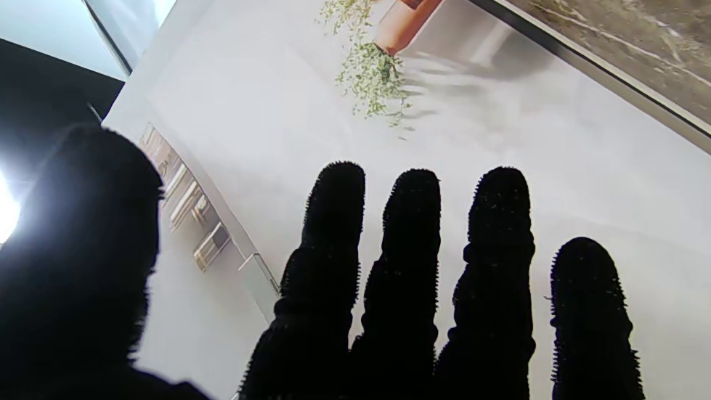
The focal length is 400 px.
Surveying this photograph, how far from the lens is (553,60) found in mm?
590

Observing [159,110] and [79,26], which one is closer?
[159,110]

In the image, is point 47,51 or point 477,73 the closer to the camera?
point 477,73

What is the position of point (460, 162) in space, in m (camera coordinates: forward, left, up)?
(0.646, -0.170, 0.061)

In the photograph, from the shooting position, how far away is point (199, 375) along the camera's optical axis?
844 mm

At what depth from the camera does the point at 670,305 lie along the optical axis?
481mm

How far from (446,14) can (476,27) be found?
6.4cm

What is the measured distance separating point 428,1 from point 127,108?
2.931 feet

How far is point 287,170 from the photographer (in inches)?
32.25

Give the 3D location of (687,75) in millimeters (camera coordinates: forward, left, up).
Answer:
(367, -311, 117)

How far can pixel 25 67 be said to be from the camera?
2837 mm

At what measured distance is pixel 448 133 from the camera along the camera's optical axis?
2.174ft

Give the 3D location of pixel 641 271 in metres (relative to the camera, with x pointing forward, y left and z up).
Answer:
(0.501, -0.367, -0.092)

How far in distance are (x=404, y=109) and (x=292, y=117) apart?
251 mm

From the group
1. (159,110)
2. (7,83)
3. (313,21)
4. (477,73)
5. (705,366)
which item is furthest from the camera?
(7,83)

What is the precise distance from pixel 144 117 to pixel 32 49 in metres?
2.73

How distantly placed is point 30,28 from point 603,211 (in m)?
3.69

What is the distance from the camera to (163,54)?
42.72 inches

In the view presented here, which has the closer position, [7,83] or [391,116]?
[391,116]

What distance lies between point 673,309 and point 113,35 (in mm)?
2634

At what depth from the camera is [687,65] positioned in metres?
0.36

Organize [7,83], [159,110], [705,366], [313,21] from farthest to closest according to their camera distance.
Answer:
[7,83] > [159,110] > [313,21] > [705,366]

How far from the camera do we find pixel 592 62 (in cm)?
51.0
